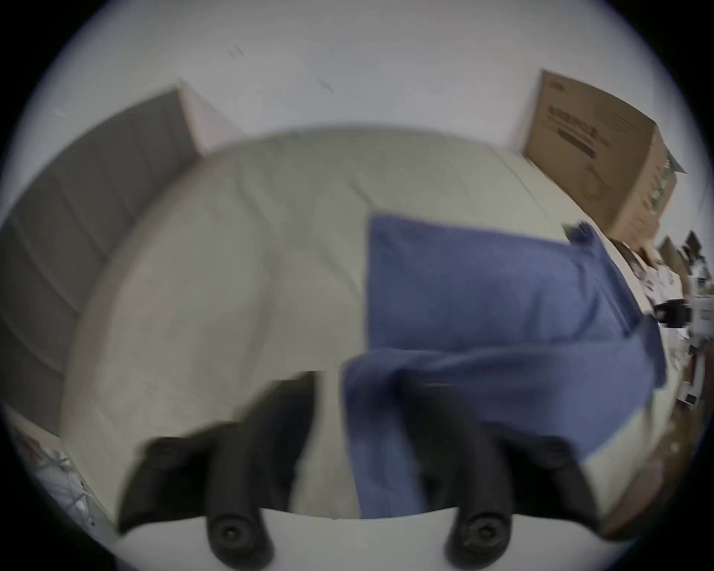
Need depth of the spot at (395, 295) from the camera.
21.0 centimetres or so.
what depth is the spot at (314, 241) at
Estimated at 25.5 centimetres.
how far the spot at (476, 168) from the spot at (395, 295)
Roughly 44.8 centimetres in a straight line.
Checking: how far is the spot at (281, 146) from my camera right now?
Estimated at 48.8 centimetres.
Can you tell me whether the spot at (425, 151) or the spot at (250, 174) is closer to the camera?
The spot at (250, 174) is in front.
Can you tell how far the spot at (497, 304) is from the camera?
About 20.0 centimetres from the camera.
I'm wondering how far the spot at (250, 174) is from the spot at (314, 241).
It comes to 29.6 centimetres.
